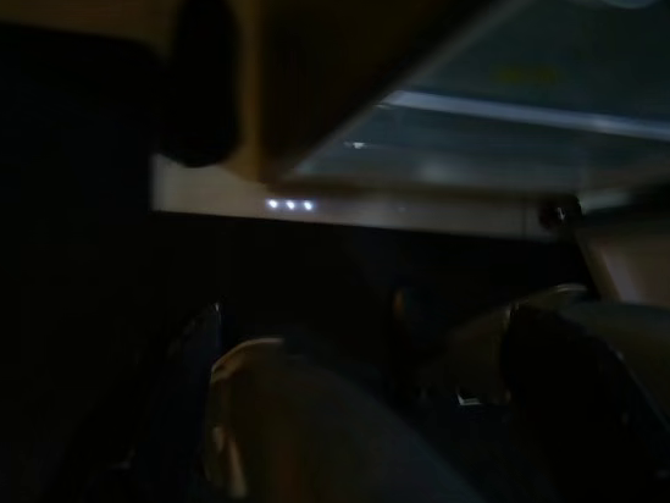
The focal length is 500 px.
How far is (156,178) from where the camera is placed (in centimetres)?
64.4

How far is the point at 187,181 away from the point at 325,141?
253 millimetres

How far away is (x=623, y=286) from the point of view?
2.668 feet

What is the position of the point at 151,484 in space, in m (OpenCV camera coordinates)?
(-0.026, 0.033, 0.068)

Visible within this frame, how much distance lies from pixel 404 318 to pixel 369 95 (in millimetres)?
449

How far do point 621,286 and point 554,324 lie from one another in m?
0.845

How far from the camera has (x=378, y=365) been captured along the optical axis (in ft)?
2.398

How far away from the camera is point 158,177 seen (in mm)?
644

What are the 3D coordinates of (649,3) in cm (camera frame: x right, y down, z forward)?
(33.4, -26.3, 52.9)

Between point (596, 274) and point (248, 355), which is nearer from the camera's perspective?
point (248, 355)

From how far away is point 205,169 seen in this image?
66.5 cm

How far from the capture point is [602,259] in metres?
0.834

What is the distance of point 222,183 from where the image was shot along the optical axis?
673 mm

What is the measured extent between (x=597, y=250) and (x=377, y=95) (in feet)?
2.093

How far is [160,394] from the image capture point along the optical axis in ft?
0.240

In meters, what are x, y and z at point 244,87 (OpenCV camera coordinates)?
(-0.123, -0.223, 0.681)

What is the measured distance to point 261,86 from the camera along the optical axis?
0.687 metres

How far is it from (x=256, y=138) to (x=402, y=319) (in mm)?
338

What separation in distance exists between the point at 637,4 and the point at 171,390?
2.060ft
